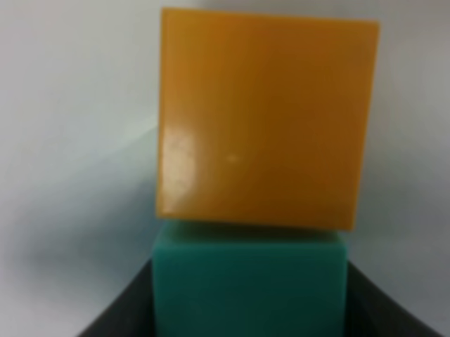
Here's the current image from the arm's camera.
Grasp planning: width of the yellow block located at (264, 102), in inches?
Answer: 1.6 in.
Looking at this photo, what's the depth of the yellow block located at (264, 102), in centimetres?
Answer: 8.3 cm.
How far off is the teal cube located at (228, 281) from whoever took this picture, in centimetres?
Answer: 9.3 cm.
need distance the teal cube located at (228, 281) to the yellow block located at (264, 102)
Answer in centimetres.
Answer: 4.0 cm.
